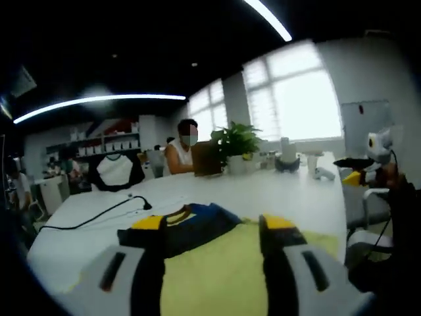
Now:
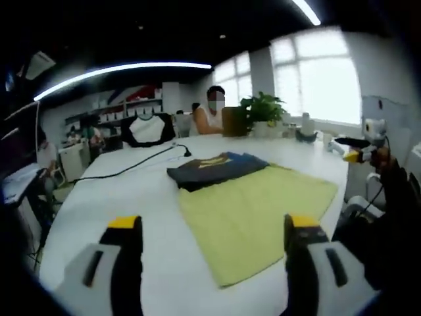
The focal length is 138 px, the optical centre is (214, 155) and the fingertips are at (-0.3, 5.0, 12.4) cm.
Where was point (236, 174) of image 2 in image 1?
[200, 239]
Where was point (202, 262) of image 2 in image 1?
out of view
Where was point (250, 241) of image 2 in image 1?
out of view
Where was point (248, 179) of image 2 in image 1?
[217, 245]
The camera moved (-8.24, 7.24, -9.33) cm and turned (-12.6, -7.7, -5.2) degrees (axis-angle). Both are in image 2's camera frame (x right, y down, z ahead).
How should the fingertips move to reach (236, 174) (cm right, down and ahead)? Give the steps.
Match in image 1: (200, 239)
Lens distortion: too large to triangulate
Estimated depth ≈ 38.3 cm
Right of the camera = (x - centre x) × depth / focal length = (236 - 214) × 38.3 / 138 = 6.1 cm
Down from the camera = (y - centre y) × depth / focal length = (174 - 155) × 38.3 / 138 = 5.3 cm
From the fingertips = (right, down, depth) - fingertips = (6.1, 5.3, 38.3) - (-0.3, 5.0, 12.4) = (6.4, 0.3, 25.9) cm
If I closed now, would that point be between the fingertips? no
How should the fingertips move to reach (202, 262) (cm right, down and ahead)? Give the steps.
Match in image 1: out of view, so can't triangulate
Estimated depth ≈ 13.9 cm
Right of the camera ≈ -1.5 cm
Down from the camera ≈ 13.8 cm
From the fingertips = (right, down, depth) - fingertips = (-1.5, 13.8, 13.9) - (-0.3, 5.0, 12.4) = (-1.2, 8.8, 1.5) cm
If I closed now, would that point be between the fingertips? no
